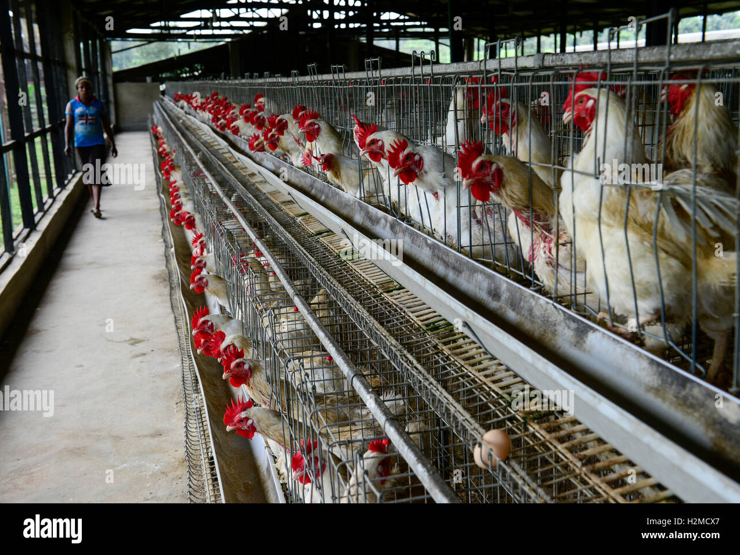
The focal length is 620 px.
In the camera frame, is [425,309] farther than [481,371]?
Yes

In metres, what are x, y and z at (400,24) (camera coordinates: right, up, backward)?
(0.88, 7.24, -17.89)

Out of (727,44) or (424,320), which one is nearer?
(727,44)

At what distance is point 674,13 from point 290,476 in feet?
5.57

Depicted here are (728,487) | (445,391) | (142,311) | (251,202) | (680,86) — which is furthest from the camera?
(142,311)

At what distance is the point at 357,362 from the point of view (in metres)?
2.08

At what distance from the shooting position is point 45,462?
10.2ft

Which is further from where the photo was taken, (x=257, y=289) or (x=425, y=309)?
(x=257, y=289)

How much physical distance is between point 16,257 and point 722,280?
19.5 feet

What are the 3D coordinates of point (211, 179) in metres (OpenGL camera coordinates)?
(-1.09, 0.68, -4.30)

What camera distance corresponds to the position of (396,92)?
3.17 m

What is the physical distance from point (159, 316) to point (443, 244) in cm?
381

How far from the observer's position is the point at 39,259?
6.38 m

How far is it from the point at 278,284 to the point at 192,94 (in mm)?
9309

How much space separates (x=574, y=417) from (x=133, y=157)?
15.2m

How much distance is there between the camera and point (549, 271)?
1745 mm

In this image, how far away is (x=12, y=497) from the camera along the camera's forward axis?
2842 mm

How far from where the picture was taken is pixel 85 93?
8283 mm

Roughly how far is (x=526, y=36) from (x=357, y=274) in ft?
64.5

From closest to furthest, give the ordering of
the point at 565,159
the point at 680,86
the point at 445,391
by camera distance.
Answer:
the point at 445,391
the point at 680,86
the point at 565,159

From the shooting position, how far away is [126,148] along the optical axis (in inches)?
653

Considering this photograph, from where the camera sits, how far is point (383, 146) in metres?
2.63

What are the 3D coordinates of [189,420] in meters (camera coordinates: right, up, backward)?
(-0.87, -0.68, -3.00)
